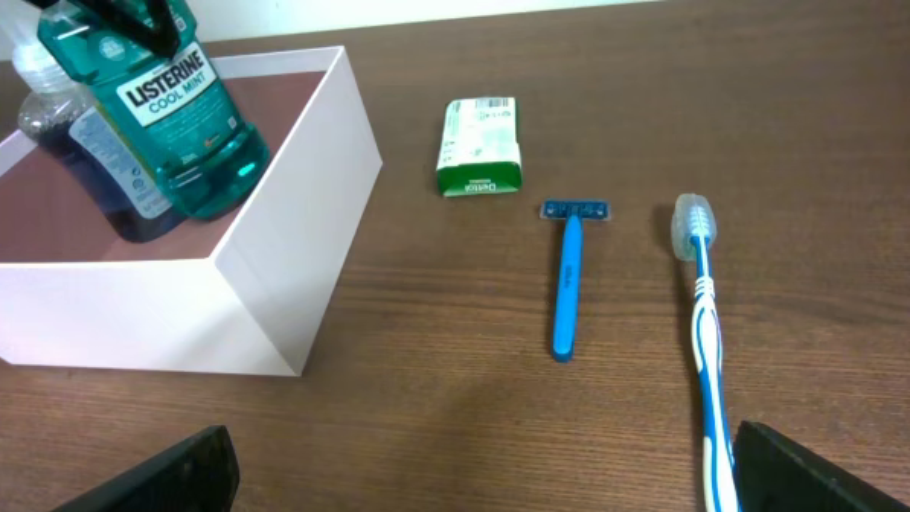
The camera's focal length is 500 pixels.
- If the centre marker had to be moved to sit on the mouthwash bottle at column 163, row 98, should the marker go right or left?
- left
- To get the box at column 200, row 302 out of the picture by the longest sideways route, do I slide it right or left?
- right
- Taking horizontal pixel position as a number rising toward the right, does the toothbrush at column 695, row 229 score higher than the mouthwash bottle at column 163, row 98?
- yes
